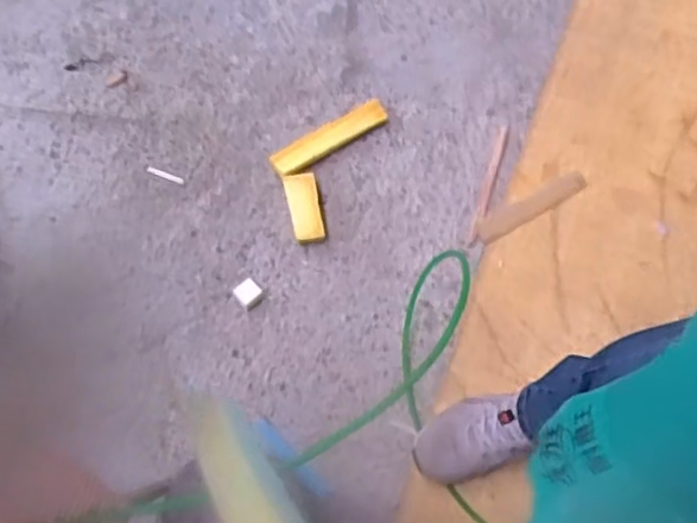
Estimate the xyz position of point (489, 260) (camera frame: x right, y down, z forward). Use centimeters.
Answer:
(22.6, -0.1, 117.6)

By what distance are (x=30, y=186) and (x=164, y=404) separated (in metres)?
0.402

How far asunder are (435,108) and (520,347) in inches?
16.63

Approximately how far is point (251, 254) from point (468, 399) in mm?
403

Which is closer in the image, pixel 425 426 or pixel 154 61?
pixel 425 426

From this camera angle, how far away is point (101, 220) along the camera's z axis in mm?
1137

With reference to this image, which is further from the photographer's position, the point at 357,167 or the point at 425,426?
the point at 357,167

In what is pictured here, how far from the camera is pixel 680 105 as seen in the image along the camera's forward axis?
127.9 centimetres

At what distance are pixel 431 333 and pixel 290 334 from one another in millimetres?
222

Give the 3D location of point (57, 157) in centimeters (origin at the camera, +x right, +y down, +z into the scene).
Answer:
(-45.7, -16.3, 115.8)

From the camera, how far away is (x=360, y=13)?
1.277 meters

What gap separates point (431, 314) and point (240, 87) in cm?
49.0

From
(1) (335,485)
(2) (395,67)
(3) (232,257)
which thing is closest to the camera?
(1) (335,485)

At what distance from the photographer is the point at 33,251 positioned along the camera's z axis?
43.83 inches

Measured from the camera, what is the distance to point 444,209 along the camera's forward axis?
120.3 cm

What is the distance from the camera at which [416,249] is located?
1172mm

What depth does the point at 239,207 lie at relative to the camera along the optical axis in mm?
1168

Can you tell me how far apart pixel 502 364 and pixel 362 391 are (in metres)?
0.229

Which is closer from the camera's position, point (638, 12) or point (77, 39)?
point (77, 39)

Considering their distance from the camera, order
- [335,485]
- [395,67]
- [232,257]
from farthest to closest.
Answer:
[395,67], [232,257], [335,485]

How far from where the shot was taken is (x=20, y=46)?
1.216 m

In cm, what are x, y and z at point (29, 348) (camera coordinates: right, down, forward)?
(-45.8, 12.5, 105.8)

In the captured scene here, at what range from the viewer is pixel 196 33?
124.3 cm
